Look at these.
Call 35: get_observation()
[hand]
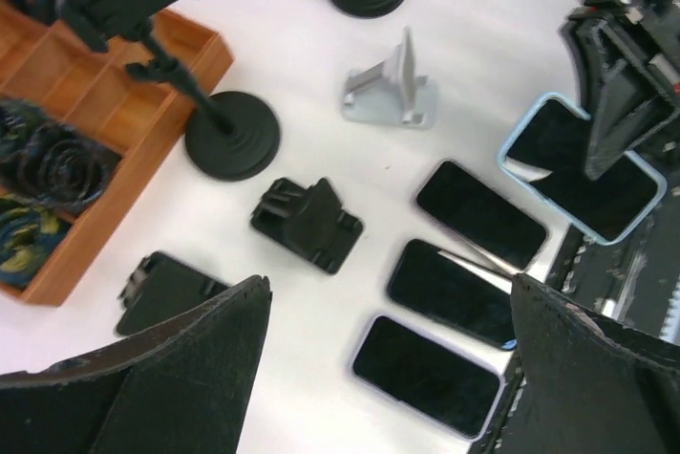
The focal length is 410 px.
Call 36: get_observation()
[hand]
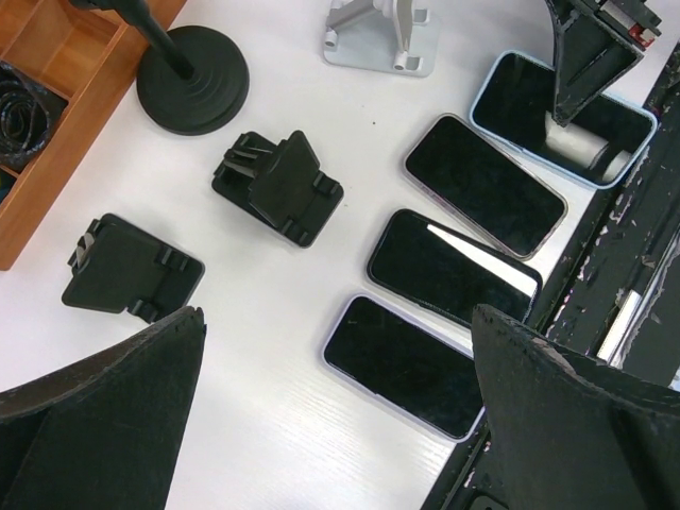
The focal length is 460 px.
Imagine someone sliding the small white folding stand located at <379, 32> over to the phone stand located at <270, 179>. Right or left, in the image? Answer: left
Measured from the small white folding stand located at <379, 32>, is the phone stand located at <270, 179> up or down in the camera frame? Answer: down
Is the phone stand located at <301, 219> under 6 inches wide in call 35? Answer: yep
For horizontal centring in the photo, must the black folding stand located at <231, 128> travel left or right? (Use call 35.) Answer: right
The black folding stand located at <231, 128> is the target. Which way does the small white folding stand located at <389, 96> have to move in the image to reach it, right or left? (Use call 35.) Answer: left
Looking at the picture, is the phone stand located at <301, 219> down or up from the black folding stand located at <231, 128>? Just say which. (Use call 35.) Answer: down
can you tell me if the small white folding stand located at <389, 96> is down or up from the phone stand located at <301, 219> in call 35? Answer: up
